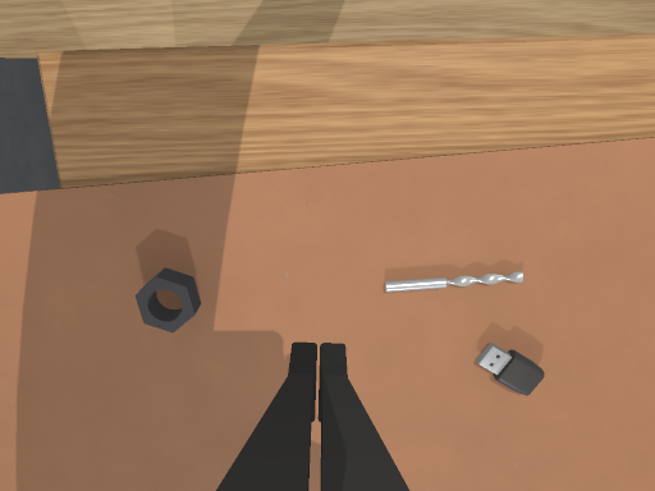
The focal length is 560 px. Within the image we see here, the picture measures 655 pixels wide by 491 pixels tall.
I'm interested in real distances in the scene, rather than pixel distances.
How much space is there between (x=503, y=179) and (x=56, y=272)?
0.727 ft

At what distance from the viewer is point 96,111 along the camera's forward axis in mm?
256

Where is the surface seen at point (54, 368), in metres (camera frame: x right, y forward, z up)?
(-0.144, 0.295, -0.065)

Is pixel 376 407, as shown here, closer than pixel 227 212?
No

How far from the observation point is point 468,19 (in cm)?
93.5

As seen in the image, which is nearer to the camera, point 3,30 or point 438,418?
point 438,418

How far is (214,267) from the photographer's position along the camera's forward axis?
0.276 metres

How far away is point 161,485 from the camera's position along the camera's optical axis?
317mm

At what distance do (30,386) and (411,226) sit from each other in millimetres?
219

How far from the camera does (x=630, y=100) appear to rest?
0.250 metres

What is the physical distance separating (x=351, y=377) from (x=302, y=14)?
0.792 metres

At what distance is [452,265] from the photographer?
0.273m

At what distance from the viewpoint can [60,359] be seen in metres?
0.294

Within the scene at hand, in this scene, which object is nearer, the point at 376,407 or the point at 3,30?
the point at 376,407

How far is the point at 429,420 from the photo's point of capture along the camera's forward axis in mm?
300

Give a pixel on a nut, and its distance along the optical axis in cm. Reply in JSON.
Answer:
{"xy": [163, 313], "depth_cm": 27.7}

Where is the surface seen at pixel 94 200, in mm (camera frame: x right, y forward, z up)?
(-111, 266, 22)

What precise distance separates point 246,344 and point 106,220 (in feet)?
0.303

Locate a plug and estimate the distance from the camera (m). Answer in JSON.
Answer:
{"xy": [512, 368], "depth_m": 0.278}
